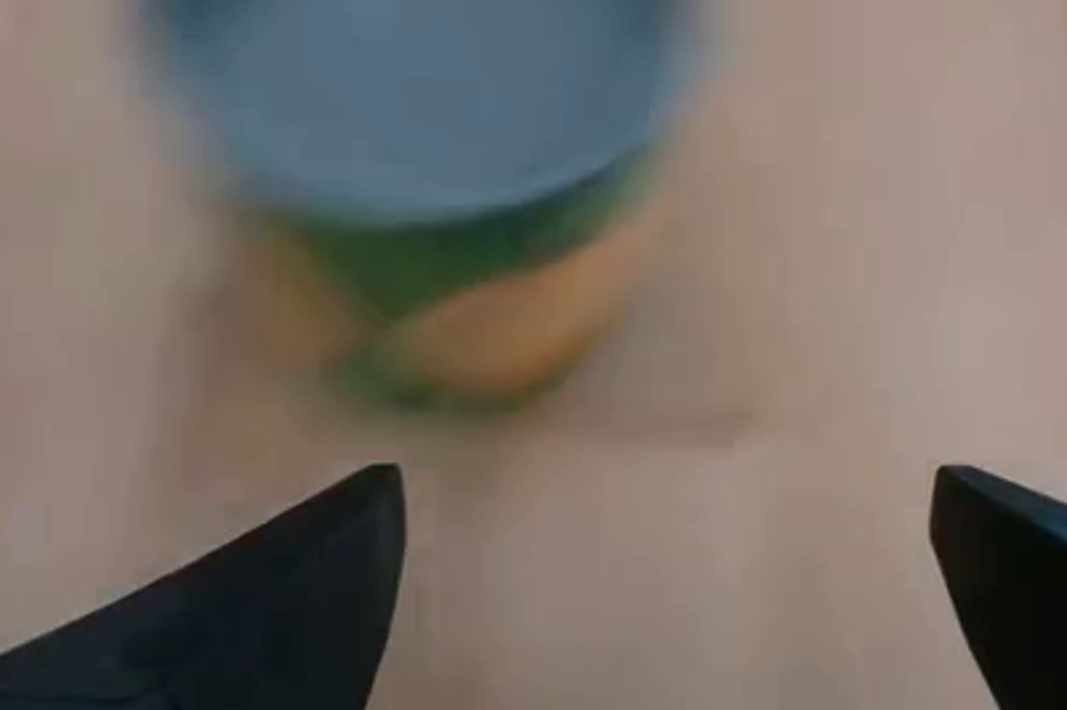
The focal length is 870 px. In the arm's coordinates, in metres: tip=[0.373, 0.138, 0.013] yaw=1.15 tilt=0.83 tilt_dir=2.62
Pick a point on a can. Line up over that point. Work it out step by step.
Can: at (421, 105)
Going straight down, the gripper lands at: (651, 547)
Error right in the image ~ -0.034 m
Error up in the image ~ 0.040 m
Image right, in the arm's axes = (cos(yaw), sin(yaw)) = (cos(1.15), sin(1.15)) = (0.408, 0.913)
Image up, in the arm's axes = (-sin(yaw), cos(yaw)) = (-0.913, 0.408)
Move = error right * image right + error up * image up = -0.034 * (0.408, 0.913) + 0.040 * (-0.913, 0.408) = (-0.050, -0.015) m
Target = tip + move = (0.373, 0.138) + (-0.050, -0.015) = (0.323, 0.123) m
Length of the move = sqrt((-0.050)**2 + (-0.015)**2) = 0.052 m
Lined up before moving (within 0.02 m)? 0.052 >= 0.02, so no
